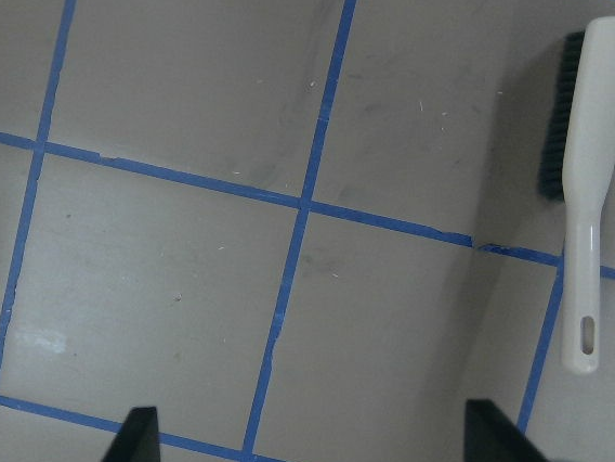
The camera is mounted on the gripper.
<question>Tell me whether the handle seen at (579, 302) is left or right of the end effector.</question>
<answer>Right.</answer>
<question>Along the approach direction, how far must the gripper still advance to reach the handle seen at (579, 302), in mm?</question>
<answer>About 212 mm.</answer>
